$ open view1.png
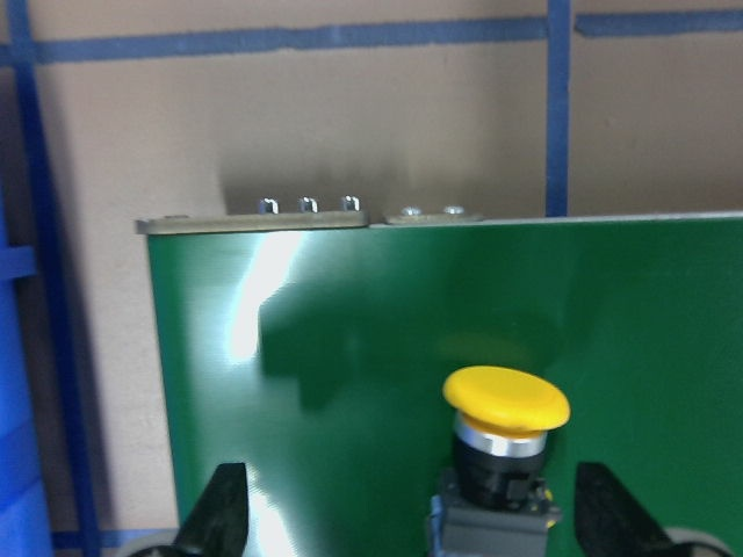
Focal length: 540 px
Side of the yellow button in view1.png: right.
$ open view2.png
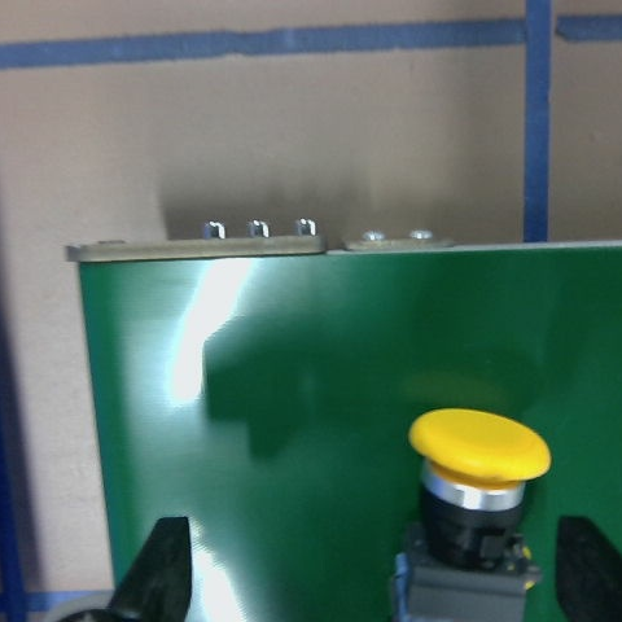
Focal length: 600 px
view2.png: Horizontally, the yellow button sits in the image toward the right.
